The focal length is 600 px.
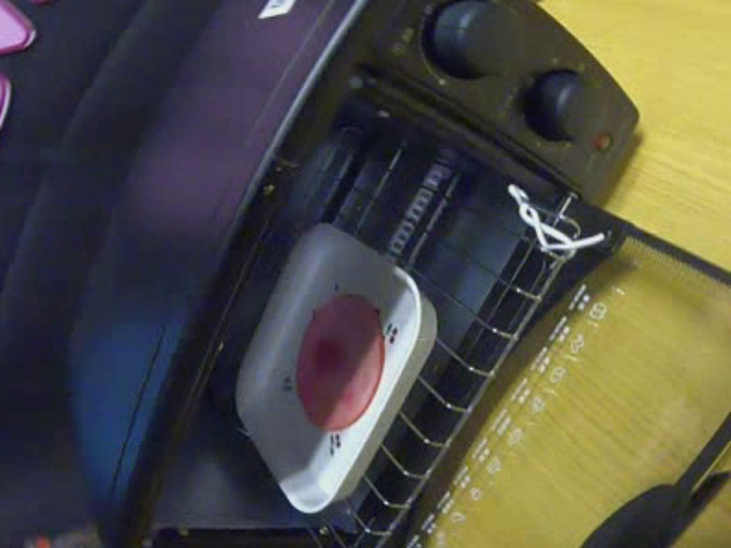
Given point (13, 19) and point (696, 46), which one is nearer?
point (696, 46)

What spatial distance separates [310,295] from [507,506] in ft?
0.606

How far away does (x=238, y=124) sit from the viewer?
23.7 cm

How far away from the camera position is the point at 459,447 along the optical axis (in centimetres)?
34.2

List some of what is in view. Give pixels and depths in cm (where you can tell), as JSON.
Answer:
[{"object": "black toaster oven", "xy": [260, 210], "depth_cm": 21.2}, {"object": "white square plate", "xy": [334, 366], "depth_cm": 33.2}, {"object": "wire rack", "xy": [452, 385]}]

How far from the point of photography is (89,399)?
31.8 centimetres

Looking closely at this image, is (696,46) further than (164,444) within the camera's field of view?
Yes

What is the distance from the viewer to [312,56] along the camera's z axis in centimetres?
20.5

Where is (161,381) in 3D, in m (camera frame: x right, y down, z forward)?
(-0.082, 0.046, 0.226)

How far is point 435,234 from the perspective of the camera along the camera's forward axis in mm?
352

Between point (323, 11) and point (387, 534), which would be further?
point (387, 534)

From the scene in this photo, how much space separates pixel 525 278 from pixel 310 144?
13.4 centimetres

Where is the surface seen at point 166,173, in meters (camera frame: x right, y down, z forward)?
(-0.104, -0.062, 0.301)

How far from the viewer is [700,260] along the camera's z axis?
0.259m

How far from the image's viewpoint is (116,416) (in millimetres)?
265

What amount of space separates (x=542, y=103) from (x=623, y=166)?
0.101 m

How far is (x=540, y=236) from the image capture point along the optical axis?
0.261 meters

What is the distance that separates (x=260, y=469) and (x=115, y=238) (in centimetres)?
19.4
